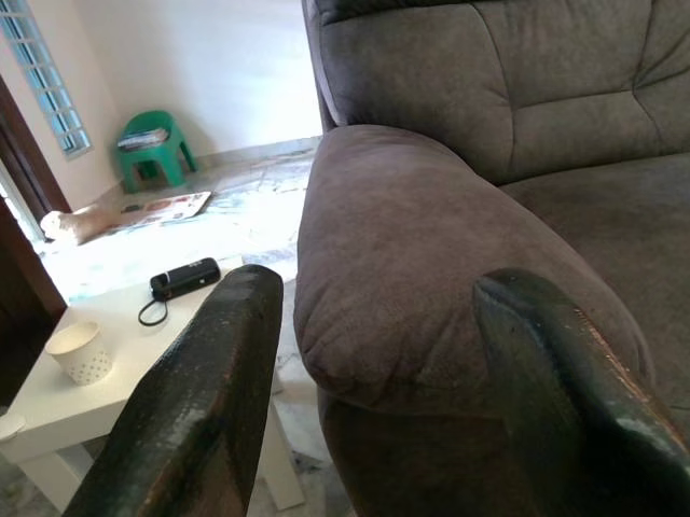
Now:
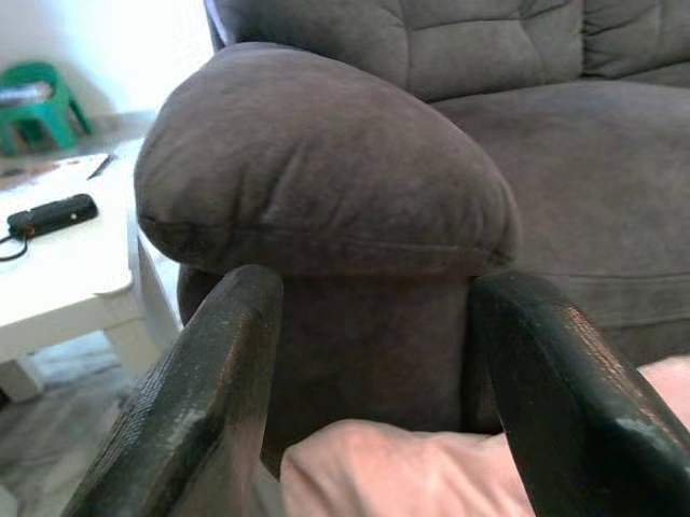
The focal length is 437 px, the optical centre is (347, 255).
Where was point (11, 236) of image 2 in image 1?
[154, 300]
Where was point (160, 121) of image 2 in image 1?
[318, 269]
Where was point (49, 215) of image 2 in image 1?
[183, 280]
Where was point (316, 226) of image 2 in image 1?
[463, 387]
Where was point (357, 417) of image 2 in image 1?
out of view
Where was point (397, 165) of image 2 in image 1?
hidden
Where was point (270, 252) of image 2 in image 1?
[419, 404]
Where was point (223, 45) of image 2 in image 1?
[334, 124]
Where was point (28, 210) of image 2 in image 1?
[166, 273]
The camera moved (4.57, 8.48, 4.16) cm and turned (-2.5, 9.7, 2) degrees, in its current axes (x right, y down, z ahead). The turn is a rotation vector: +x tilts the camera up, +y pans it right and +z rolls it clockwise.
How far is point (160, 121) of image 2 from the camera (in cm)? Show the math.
Same point in image 1: (318, 269)
Lens distortion: small
Without the rotation = (318, 269) rotated by (2.5, -9.7, -2) degrees = (242, 252)
Shift in y = 252 - 121 = 131 px
Pixels from centre = 252 - 255 = -3 px
Depth = (focal length · move down - pixels from centre · move ahead) / shift = (437 · 8.48 - (-3) · 4.16) / 131 = (3705.76 - (-12.48)) / 131 = 3718.24 / 131 = 28.4 cm
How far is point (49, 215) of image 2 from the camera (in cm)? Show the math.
Same point in image 1: (183, 280)
Lens distortion: small
Without the rotation = (183, 280) rotated by (2.5, -9.7, -2) degrees = (93, 270)
Shift in y = 270 - 215 = 55 px
Pixels from centre = 270 - 255 = 15 px
Depth = (focal length · move down - pixels from centre · move ahead) / shift = (437 · 8.48 - 15 · 4.16) / 55 = (3705.76 - 62.4) / 55 = 3643.36 / 55 = 66.2 cm
